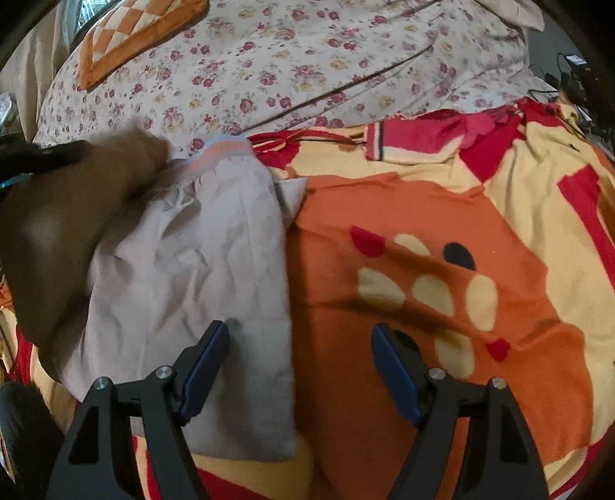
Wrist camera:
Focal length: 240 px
[INFO] depth of the pink-and-blue striped waistband: 22.6 cm
[INFO] pixel of the pale grey garment: [200, 269]
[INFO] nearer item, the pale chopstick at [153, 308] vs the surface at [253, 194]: Pale chopstick not visible
